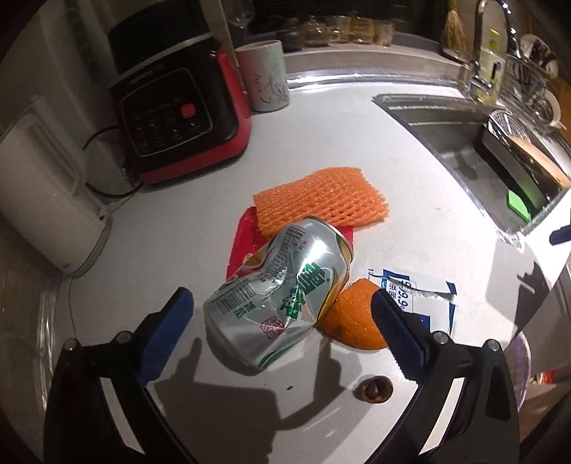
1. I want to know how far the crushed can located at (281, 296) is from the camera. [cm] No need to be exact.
About 13 centimetres
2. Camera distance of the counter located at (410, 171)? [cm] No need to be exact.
About 25 centimetres
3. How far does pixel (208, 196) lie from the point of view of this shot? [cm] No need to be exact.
About 28 centimetres
